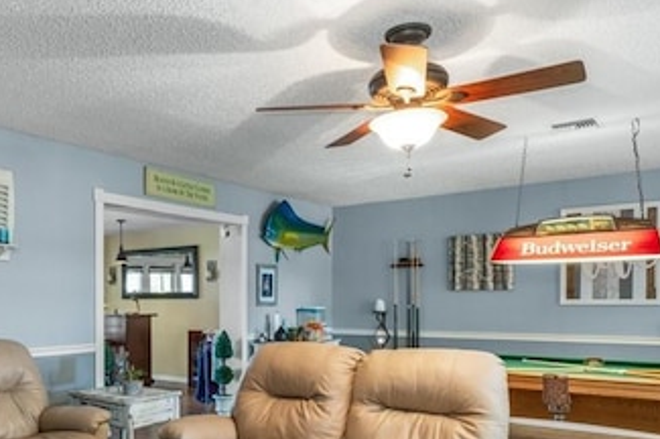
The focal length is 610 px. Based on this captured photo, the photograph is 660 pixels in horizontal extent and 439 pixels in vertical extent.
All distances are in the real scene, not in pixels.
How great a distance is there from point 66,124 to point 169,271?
5.34 meters

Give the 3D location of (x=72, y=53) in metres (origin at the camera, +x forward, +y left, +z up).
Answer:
(2.89, 1.25, 0.79)

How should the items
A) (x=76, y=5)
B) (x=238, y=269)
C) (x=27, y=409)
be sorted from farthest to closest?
1. (x=238, y=269)
2. (x=27, y=409)
3. (x=76, y=5)

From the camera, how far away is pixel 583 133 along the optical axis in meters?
4.82

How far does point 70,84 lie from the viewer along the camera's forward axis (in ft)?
10.7

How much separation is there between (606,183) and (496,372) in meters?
3.97

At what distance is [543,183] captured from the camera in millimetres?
6604

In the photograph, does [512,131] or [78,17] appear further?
[512,131]

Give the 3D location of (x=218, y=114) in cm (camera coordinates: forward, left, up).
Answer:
(390, 72, 65)

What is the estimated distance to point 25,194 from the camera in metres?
4.06

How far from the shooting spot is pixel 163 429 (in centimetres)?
301

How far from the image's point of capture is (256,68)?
320cm

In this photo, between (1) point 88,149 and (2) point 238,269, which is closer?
(1) point 88,149

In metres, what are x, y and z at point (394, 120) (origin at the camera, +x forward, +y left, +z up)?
(2.75, -0.25, 0.40)

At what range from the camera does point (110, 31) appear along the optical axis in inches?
106

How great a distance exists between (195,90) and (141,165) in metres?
1.73

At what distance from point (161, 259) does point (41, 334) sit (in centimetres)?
511

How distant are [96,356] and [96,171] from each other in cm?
144

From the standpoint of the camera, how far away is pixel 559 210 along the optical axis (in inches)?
256

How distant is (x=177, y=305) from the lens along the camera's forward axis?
8890 millimetres

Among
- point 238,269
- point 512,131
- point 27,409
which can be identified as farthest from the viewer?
point 238,269

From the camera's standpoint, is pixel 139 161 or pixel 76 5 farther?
pixel 139 161

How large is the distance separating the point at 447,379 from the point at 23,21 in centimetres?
246
